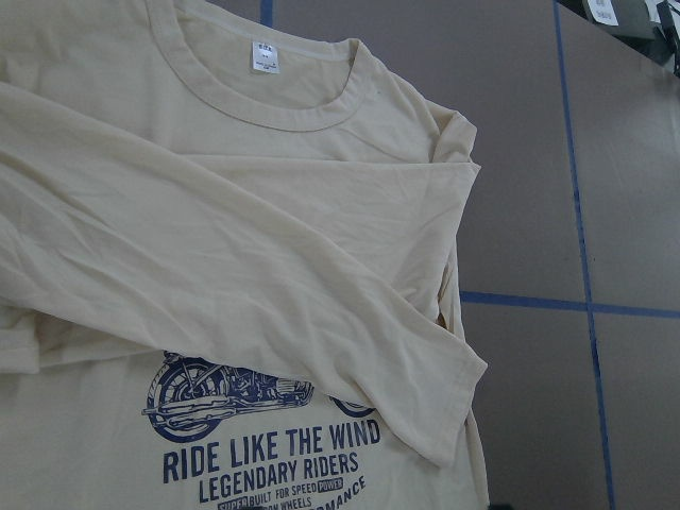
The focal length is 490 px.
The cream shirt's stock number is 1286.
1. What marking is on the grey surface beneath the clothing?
Crossing blue lines
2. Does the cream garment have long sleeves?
Yes, the cream garment has long sleeves.
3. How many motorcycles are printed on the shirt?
One
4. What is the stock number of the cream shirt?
1286
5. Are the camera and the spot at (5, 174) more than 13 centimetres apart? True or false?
true
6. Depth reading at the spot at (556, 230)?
~54.6 centimetres
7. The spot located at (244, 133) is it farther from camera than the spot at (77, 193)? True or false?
true
